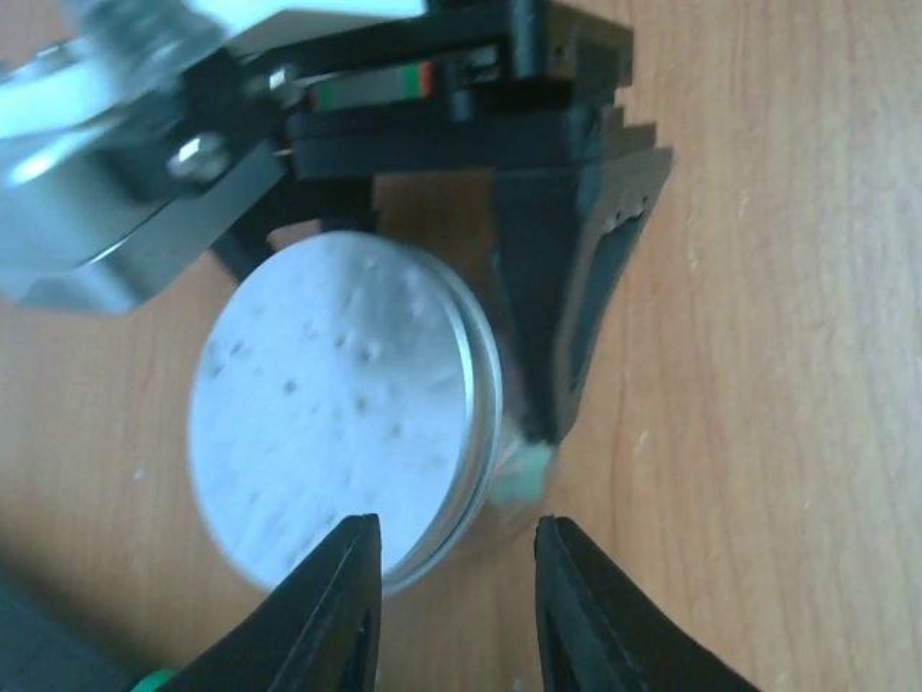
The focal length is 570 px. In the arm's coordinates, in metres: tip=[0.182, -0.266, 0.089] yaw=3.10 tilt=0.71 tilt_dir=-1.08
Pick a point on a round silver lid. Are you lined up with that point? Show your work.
Round silver lid: pixel (332, 410)
Where the gripper would land if lowered straight down: (568, 505)
Gap right in the image ≈ -0.037 m
Gap up in the image ≈ 0.025 m
Image right, in the arm's axes = (cos(yaw), sin(yaw)) = (cos(3.10), sin(3.10)) = (-0.999, 0.042)
Image up, in the arm's axes = (-sin(yaw), cos(yaw)) = (-0.042, -0.999)
Move = gap right × image right + gap up × image up = -0.037 × (-0.999, 0.042) + 0.025 × (-0.042, -0.999) = (0.036, -0.027) m
New position = tip + move = (0.182, -0.266) + (0.036, -0.027) = (0.218, -0.293) m
Length of the move = √(0.036² + (-0.027)²) = 0.045 m
Lined up (within 0.02 m)? 0.045 ≥ 0.02, so no
